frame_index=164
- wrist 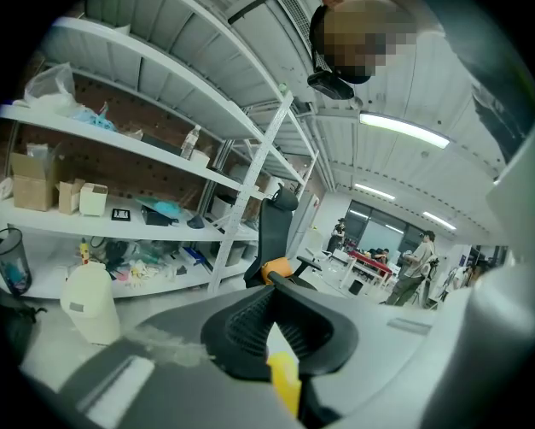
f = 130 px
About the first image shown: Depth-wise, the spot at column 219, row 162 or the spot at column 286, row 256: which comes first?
The spot at column 219, row 162
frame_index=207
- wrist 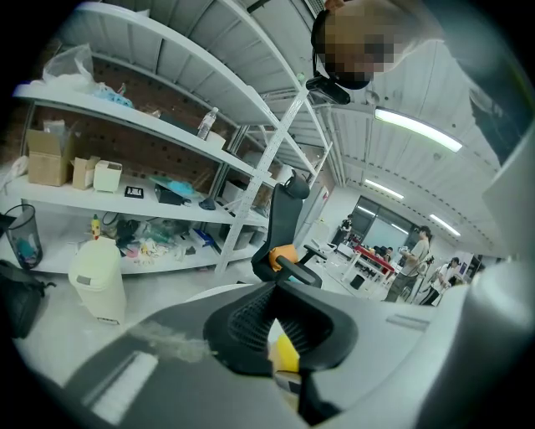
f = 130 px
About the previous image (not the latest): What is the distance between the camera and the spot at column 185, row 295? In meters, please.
0.85 meters
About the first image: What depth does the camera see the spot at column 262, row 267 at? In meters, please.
0.85 meters
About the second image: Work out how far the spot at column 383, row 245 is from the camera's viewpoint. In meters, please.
3.58 meters
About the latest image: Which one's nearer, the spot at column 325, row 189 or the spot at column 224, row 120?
The spot at column 224, row 120
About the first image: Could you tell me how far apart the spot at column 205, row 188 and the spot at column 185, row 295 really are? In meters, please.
1.03 meters
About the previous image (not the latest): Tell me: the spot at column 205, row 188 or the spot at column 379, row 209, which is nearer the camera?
The spot at column 205, row 188
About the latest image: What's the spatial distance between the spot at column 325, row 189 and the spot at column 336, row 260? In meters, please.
2.02 meters
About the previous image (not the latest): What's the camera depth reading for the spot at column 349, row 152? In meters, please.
2.44 meters
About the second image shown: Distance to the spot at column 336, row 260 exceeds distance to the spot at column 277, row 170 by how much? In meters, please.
1.15 meters
